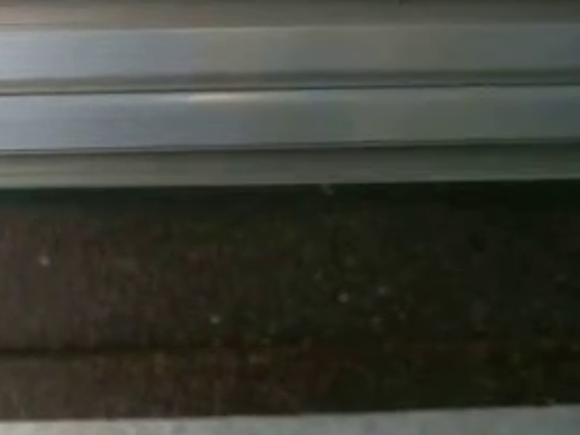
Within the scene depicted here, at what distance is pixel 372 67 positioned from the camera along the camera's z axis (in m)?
0.238

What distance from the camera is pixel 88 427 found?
0.043 metres

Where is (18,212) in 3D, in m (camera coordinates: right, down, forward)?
(-0.014, 0.000, 0.041)

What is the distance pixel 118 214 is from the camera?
0.042 meters

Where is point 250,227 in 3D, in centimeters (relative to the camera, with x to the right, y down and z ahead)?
(-0.2, 0.0, 4.3)

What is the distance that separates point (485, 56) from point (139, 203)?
214 millimetres

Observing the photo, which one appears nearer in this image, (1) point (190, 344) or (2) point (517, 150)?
(1) point (190, 344)

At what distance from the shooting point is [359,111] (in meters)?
0.240

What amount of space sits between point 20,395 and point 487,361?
0.025 m

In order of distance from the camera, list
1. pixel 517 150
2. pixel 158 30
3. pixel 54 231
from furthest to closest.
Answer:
pixel 517 150, pixel 158 30, pixel 54 231

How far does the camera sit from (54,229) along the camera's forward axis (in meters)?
0.042

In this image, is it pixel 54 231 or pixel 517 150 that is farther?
pixel 517 150

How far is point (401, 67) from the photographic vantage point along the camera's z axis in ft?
0.785

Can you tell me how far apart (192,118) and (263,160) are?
0.023 m

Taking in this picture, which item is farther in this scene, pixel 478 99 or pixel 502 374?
pixel 478 99

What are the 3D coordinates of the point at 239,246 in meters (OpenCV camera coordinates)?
(-0.003, 0.001, 0.043)

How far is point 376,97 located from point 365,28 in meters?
0.019

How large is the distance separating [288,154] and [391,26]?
4.5 cm

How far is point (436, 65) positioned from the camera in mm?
241

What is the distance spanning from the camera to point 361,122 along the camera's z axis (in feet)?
0.787

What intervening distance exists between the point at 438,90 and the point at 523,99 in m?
0.025

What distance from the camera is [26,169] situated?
22.8 cm

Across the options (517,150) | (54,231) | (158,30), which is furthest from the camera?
(517,150)
